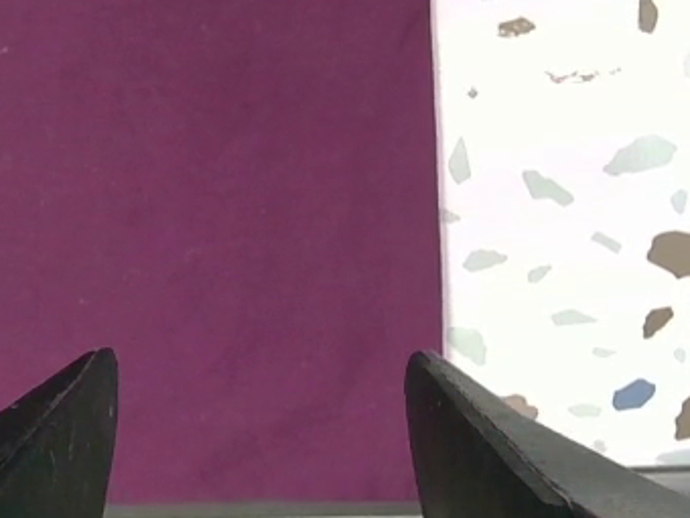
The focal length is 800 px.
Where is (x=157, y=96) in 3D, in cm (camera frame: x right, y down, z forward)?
(-5.9, -5.1, 24.6)

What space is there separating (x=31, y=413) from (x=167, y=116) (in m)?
0.16

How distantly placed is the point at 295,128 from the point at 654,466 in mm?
189

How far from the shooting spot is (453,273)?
0.902 ft

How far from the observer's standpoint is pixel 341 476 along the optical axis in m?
0.32

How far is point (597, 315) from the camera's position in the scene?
28.1cm

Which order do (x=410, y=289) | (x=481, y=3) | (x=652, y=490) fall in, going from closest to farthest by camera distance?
(x=652, y=490) → (x=481, y=3) → (x=410, y=289)

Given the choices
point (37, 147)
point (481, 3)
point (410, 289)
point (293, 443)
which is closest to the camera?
point (481, 3)

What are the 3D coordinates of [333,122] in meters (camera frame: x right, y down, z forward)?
(-0.004, -0.042, 0.249)

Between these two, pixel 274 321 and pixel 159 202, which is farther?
pixel 274 321

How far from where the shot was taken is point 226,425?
307mm

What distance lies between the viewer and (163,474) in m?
0.32

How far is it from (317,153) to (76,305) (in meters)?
0.11

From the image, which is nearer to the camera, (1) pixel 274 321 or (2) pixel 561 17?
(2) pixel 561 17

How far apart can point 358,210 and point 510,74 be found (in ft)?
0.20

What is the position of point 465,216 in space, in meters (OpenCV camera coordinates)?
(0.039, -0.014, 0.265)

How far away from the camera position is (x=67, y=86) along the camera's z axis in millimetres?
245

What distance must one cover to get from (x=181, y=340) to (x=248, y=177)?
0.230 ft

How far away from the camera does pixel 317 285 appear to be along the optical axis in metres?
0.28

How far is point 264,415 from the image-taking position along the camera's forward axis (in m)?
0.30

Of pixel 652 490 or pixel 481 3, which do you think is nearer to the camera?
pixel 652 490

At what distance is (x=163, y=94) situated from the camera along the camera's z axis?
9.67 inches

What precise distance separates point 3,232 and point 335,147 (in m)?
0.12
